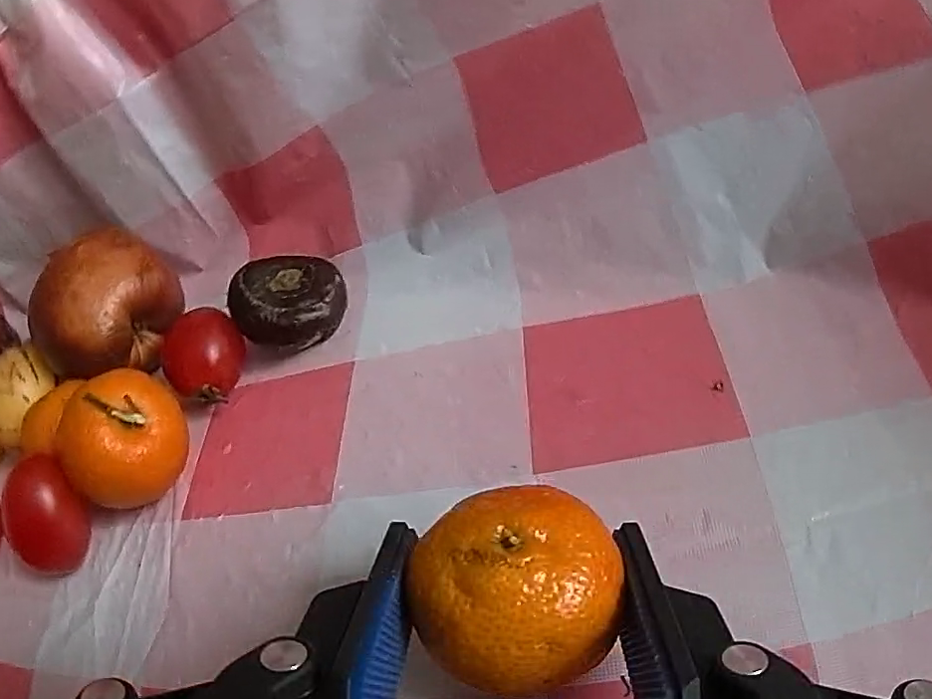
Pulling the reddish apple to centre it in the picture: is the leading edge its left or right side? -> Right.
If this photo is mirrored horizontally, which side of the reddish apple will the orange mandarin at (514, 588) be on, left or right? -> Left.
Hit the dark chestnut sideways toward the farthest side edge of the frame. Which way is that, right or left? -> Right.
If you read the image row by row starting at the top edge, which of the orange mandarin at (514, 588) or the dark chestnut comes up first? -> The dark chestnut.
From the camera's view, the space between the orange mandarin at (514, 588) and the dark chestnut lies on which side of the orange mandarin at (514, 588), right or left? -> Left.
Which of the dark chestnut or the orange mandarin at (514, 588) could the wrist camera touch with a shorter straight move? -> The orange mandarin.
